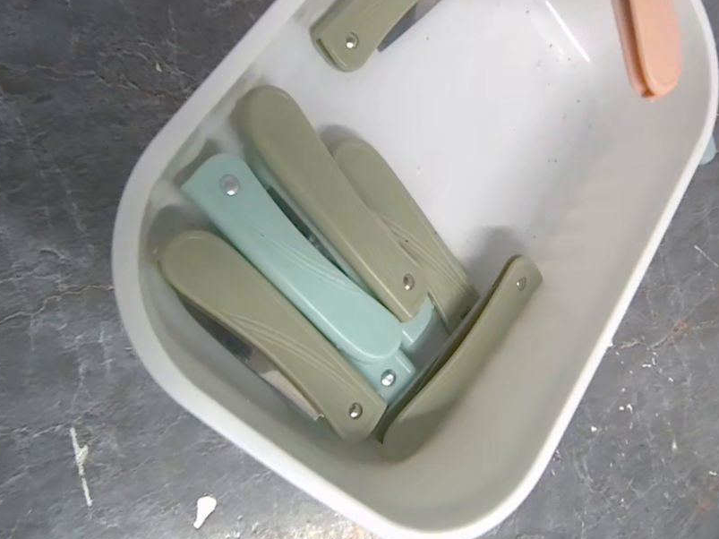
Depth reading at the surface at (668,36), in centimetres? Tell me briefly.
Answer:
18.5 cm or so.
Tell me the distance between the camera and the pink folded fruit knife @ (645,14). In centimetres, please. Answer in a sentence.
Answer:
Its depth is about 18.1 cm.
please estimate depth for the surface at (146,390)
In centimetres, please. Answer in a sentence.
Answer:
I'd say 22.7 cm.
Quick one: depth of the surface at (326,138), in centimetres? Answer in a sentence.
Answer:
It's roughly 24.8 cm from the lens.
How far away does the surface at (514,109) sit from the point where this was shot, in centimetres? Answer in a sentence.
Answer:
I'd estimate 28.2 cm.
What depth does the camera see the surface at (315,384) at, in centimetres? Tell me briefly.
Answer:
22.6 cm.
